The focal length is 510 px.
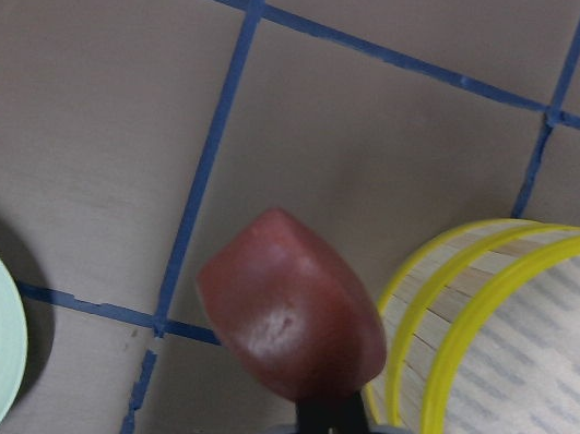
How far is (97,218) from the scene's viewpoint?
14.32 inches

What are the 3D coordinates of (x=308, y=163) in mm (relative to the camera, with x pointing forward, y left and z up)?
(382, -14, 41)

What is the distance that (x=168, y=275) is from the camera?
1.225ft

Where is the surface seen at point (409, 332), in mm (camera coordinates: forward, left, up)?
(330, -78, -75)

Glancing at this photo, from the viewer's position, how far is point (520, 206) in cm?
40.7

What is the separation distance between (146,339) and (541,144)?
0.34 meters

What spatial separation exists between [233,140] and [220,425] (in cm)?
21.8

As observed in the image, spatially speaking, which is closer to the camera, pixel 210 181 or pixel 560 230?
pixel 560 230

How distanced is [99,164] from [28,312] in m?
0.12

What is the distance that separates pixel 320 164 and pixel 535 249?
0.16m

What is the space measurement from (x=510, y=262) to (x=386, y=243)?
0.373 ft

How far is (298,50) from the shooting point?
0.37 meters

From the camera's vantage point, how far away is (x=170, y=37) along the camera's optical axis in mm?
362

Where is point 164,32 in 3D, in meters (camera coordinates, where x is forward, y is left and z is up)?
(0.361, 0.089, 0.131)

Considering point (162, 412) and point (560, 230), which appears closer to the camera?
point (560, 230)

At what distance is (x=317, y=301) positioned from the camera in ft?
0.47

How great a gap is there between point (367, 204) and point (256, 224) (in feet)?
0.78

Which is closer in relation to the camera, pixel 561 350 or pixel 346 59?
pixel 561 350

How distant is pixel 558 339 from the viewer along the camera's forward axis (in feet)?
1.05

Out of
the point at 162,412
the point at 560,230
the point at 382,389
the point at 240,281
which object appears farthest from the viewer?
the point at 162,412

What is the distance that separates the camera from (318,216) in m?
0.39

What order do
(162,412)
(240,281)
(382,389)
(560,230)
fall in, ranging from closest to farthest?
(240,281)
(560,230)
(382,389)
(162,412)

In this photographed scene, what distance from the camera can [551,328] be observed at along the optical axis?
0.32 metres
